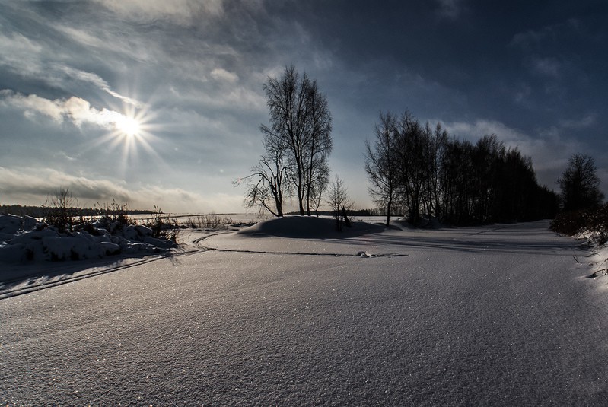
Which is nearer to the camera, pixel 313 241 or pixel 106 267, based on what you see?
pixel 106 267

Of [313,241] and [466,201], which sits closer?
[313,241]

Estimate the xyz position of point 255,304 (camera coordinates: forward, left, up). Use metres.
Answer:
(1.86, 0.34, -0.71)

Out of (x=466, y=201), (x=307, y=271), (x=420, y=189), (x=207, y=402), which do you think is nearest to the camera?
(x=207, y=402)

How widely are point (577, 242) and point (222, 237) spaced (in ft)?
29.8

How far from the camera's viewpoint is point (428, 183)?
2134 cm

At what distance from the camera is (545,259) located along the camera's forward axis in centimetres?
336

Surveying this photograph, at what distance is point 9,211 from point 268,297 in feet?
29.6

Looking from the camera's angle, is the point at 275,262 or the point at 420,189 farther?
the point at 420,189

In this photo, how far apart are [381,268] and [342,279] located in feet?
2.28

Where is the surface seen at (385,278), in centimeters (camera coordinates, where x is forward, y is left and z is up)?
(257, -79, -73)

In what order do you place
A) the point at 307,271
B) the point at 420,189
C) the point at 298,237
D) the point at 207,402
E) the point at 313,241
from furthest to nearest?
the point at 420,189, the point at 298,237, the point at 313,241, the point at 307,271, the point at 207,402

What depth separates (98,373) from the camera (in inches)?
41.9

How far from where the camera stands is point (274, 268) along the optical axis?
10.8 feet

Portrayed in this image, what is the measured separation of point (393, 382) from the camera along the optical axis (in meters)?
0.98

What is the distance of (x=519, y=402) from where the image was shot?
879 mm

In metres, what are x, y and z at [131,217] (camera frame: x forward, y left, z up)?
(7.84, 5.14, -0.43)

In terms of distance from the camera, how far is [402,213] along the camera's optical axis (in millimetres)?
19000

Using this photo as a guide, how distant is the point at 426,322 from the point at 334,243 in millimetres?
5157

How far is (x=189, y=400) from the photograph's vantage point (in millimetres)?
896

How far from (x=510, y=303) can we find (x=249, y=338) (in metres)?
1.72

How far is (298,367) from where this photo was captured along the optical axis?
42.4 inches

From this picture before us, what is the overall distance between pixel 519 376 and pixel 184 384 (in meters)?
1.26
